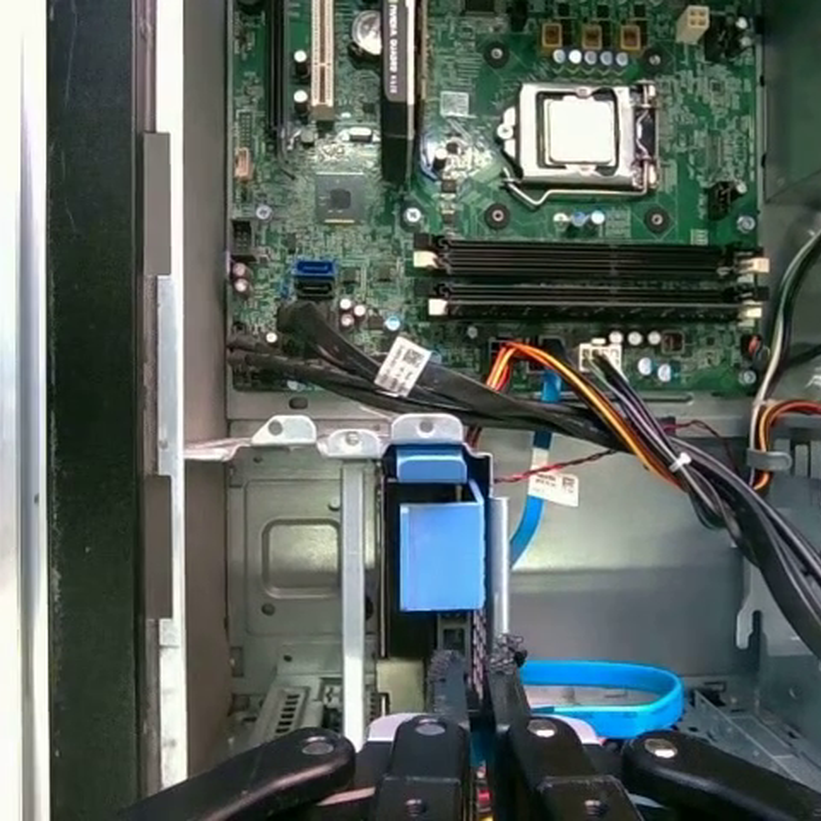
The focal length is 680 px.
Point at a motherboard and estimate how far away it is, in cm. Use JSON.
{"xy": [467, 175], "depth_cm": 30.6}
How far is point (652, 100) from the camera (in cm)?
31.0
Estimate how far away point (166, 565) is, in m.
0.149
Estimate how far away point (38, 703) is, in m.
0.311
